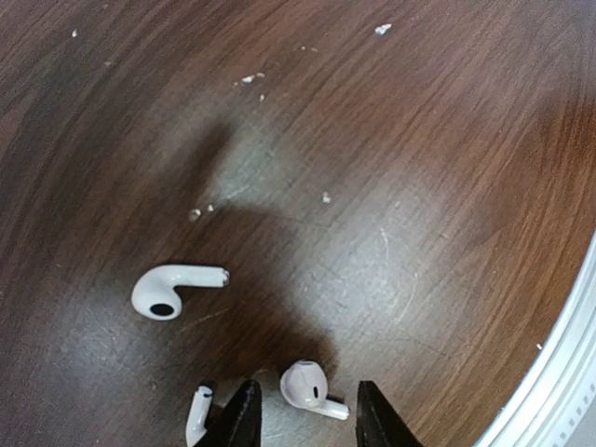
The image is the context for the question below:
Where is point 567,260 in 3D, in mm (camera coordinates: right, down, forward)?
(155, 16, 141)

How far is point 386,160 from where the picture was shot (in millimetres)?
111

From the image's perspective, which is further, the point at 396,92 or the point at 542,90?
the point at 542,90

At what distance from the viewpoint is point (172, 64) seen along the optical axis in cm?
9.2

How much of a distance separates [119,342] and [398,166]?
0.395ft

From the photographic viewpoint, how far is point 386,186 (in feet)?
0.367

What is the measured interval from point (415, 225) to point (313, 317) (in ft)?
0.169

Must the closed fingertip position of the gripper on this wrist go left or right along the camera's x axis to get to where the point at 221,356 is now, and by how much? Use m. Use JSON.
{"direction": "left", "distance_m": 0.031}

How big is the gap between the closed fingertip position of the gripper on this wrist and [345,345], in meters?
0.025

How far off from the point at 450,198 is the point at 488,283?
4.5cm

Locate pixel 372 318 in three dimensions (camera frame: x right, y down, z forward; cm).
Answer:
(2.5, 3.2, 11.3)

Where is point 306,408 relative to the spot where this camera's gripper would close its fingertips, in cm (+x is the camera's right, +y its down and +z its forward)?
(-0.1, 1.1, 1.0)

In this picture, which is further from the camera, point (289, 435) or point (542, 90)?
point (542, 90)

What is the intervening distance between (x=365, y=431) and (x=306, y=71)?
0.392ft

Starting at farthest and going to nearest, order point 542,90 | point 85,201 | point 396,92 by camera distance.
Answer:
point 542,90
point 396,92
point 85,201

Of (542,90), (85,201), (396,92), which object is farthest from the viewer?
(542,90)

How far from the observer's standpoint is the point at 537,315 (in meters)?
0.136

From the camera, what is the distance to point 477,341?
0.126 meters

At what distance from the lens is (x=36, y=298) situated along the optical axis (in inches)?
3.34

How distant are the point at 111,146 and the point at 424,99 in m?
0.119

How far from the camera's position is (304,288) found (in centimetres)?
10.7

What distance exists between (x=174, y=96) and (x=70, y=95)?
42mm

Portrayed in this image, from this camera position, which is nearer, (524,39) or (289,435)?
(289,435)

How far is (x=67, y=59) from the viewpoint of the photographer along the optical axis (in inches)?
3.24

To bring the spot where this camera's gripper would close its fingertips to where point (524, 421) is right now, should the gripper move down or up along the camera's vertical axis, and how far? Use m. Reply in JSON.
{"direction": "down", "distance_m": 0.068}

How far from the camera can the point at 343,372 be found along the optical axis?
11.2cm

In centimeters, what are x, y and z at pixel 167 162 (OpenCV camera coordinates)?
(-4.6, -2.3, 9.5)
